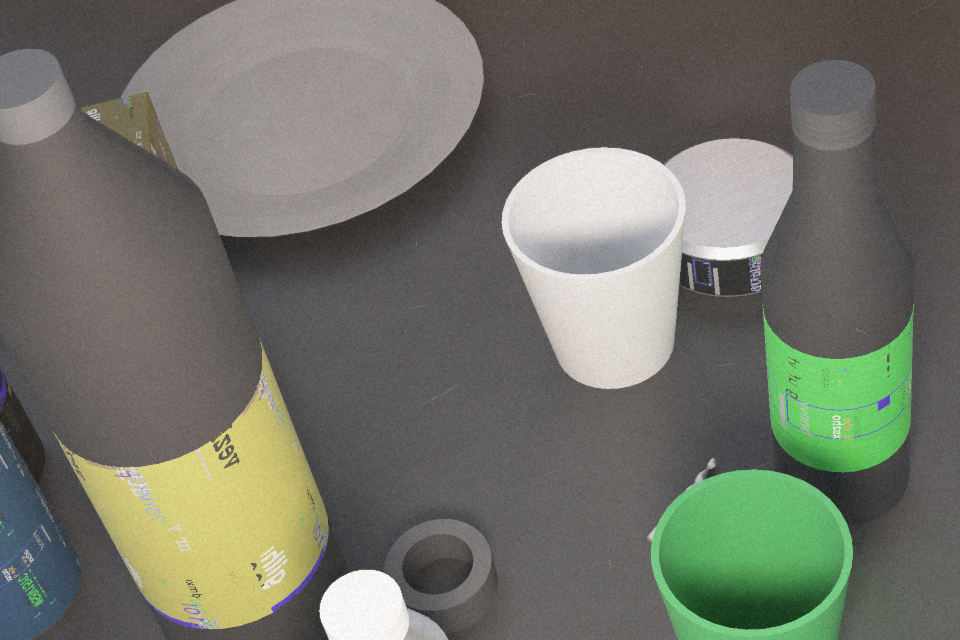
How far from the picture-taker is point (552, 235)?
0.868m

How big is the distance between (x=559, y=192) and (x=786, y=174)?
12.2 cm

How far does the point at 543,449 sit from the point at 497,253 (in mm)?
134

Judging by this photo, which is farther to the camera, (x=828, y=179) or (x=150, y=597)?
(x=150, y=597)

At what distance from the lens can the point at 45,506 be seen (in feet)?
2.651

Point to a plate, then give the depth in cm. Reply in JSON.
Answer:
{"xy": [312, 106], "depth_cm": 103.9}

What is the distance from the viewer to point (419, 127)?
1005 mm

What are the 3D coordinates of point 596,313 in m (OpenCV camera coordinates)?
(0.053, -0.003, 0.816)

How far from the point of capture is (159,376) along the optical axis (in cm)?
64.9

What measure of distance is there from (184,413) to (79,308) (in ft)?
0.219

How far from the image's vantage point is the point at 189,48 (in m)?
1.076

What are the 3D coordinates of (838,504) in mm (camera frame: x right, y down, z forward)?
(156, 80, 785)

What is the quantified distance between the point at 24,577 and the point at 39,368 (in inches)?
7.23

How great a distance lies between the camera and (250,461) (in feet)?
2.319

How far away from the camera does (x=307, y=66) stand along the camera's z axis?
3.492ft

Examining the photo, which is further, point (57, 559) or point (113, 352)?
point (57, 559)

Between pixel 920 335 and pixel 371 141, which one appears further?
pixel 371 141

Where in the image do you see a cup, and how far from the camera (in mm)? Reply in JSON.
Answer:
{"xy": [597, 235], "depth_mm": 878}

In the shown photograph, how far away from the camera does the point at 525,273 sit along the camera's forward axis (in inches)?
32.22
